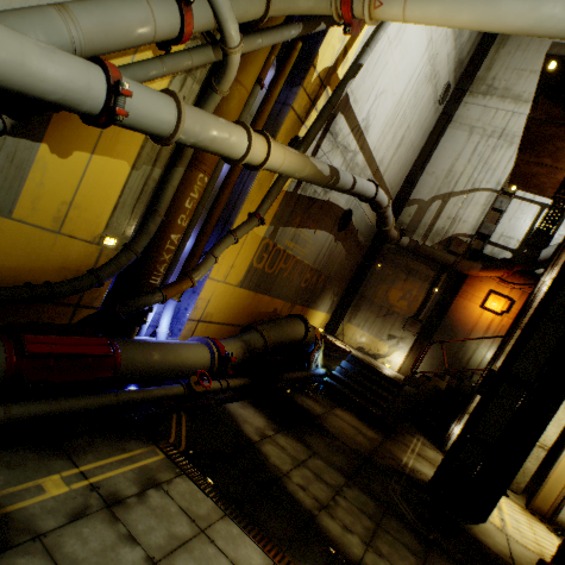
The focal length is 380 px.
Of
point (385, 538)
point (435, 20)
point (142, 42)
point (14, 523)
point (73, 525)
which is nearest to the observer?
point (14, 523)

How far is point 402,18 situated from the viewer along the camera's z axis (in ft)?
17.6

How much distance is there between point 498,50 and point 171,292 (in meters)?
16.9

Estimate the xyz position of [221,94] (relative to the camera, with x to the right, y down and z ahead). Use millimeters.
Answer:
(-948, -2850, 5871)

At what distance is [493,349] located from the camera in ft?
47.4

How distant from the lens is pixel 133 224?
612 centimetres

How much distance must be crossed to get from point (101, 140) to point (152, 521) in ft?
15.6

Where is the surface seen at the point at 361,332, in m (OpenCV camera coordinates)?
(3.26, 2.15, 16.42)

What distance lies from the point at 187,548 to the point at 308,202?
870 centimetres

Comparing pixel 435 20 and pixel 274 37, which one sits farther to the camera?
pixel 274 37

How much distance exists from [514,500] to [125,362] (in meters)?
11.7

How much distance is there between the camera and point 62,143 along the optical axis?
15.4 ft

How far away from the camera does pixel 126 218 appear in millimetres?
5959

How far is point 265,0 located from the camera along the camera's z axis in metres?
5.51

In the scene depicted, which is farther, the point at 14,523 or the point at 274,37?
the point at 274,37

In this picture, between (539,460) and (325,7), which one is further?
(539,460)

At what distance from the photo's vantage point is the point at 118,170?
5.50 meters

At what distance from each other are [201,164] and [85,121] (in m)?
2.68

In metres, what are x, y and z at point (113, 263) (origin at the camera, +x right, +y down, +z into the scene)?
(-2.69, -0.30, 5.83)

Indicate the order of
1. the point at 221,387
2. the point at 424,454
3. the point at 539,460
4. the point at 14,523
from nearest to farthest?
the point at 14,523, the point at 221,387, the point at 424,454, the point at 539,460

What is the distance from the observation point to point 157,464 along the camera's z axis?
466cm

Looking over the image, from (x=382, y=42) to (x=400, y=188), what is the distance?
718 cm

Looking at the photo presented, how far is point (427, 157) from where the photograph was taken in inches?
650
